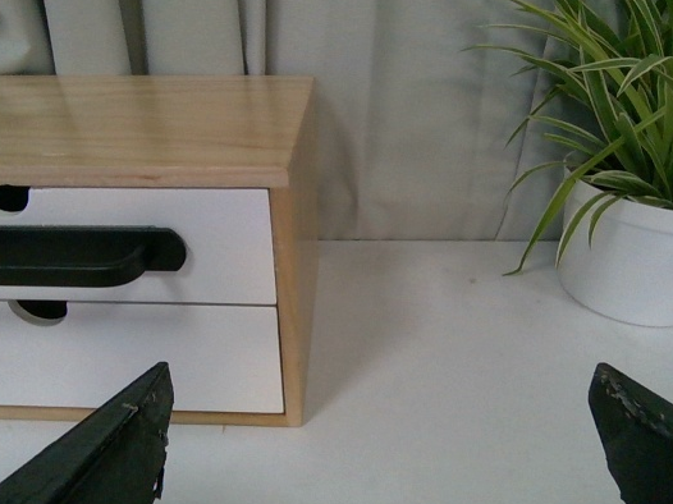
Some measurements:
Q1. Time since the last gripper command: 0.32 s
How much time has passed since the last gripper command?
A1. It has been 0.32 s since the last gripper command.

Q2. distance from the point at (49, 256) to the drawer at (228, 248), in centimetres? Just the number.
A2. 10.0

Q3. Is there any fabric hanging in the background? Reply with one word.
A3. Yes

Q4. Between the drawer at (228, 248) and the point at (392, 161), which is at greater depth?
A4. point at (392, 161)

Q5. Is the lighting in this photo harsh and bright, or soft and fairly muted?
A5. The lighting is soft and fairly muted.

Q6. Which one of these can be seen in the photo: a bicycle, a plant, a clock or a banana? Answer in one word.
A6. Plant

